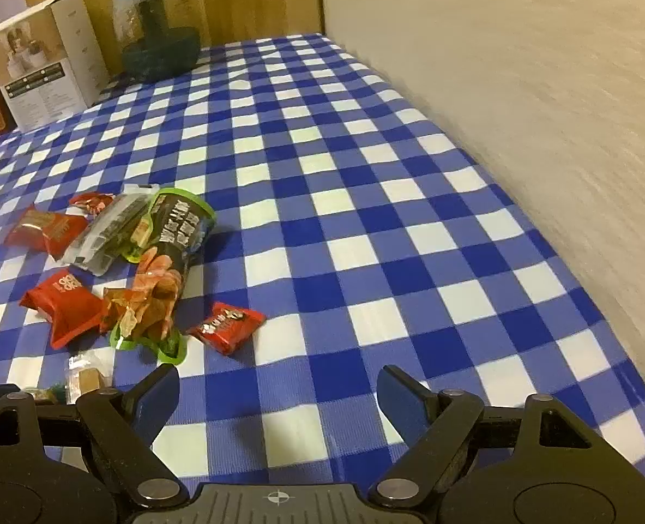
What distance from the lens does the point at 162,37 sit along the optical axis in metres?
0.50

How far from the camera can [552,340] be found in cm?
20.4

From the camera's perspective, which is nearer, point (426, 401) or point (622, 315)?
point (426, 401)

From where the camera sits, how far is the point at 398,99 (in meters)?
0.42

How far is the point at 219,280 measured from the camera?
0.824 ft

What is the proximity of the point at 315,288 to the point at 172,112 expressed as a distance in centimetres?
34.0

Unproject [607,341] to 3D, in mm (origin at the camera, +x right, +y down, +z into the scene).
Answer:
(173, 45, 198)

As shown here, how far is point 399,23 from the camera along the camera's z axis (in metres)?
0.40

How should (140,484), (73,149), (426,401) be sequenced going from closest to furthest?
(140,484) → (426,401) → (73,149)

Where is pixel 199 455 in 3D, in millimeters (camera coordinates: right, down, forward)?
(-56, 91, 170)

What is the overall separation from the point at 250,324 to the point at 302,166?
170mm

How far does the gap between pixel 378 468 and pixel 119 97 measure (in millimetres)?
579

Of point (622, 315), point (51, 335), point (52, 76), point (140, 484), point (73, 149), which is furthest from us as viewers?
point (52, 76)

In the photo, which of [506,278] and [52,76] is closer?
[506,278]

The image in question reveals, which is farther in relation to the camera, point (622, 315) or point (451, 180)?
point (451, 180)

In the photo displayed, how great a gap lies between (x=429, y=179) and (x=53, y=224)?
0.995 ft

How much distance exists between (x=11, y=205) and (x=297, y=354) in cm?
36.4

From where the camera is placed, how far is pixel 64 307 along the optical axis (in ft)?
0.69

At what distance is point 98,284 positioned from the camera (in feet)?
0.83

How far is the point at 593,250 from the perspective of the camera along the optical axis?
0.722 feet

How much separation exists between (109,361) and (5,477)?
17.9 centimetres

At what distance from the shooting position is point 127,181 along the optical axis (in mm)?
347

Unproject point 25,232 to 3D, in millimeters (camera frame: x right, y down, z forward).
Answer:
(-238, -26, 266)
